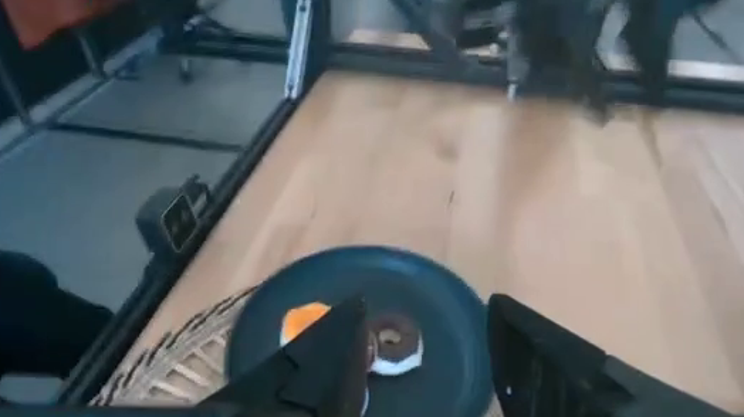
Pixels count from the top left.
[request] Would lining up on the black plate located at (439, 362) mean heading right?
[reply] Yes
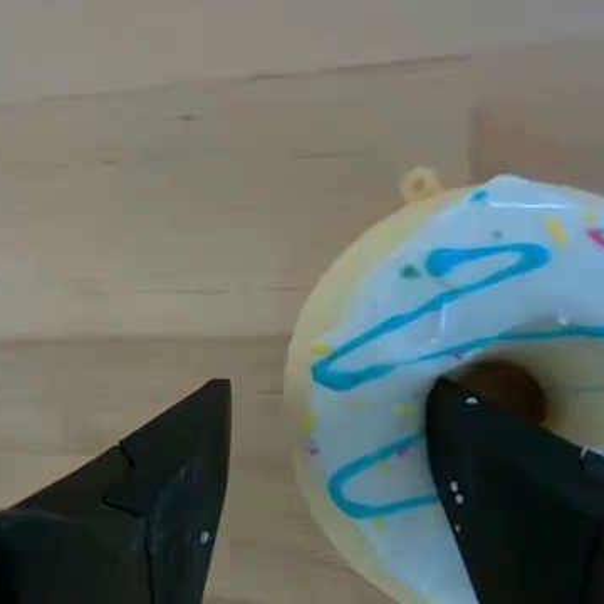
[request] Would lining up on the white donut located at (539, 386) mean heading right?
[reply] Yes
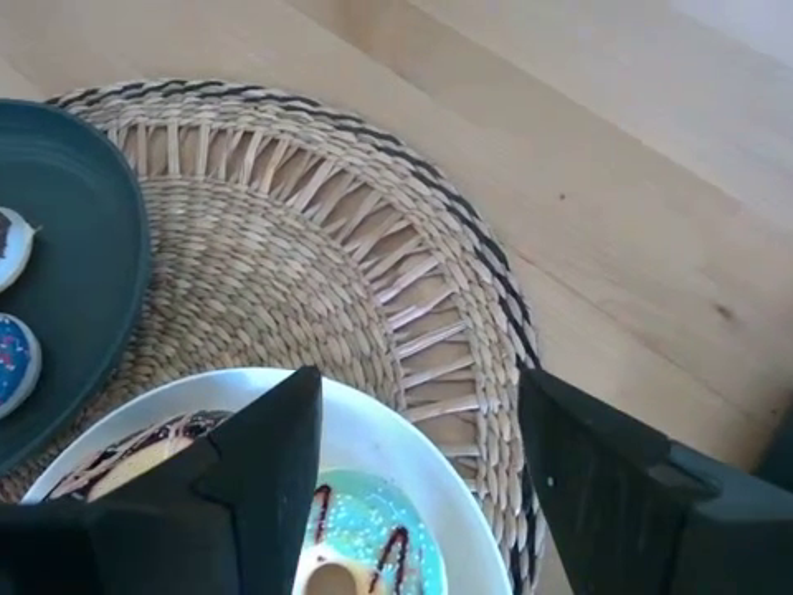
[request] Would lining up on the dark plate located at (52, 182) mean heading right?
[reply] No
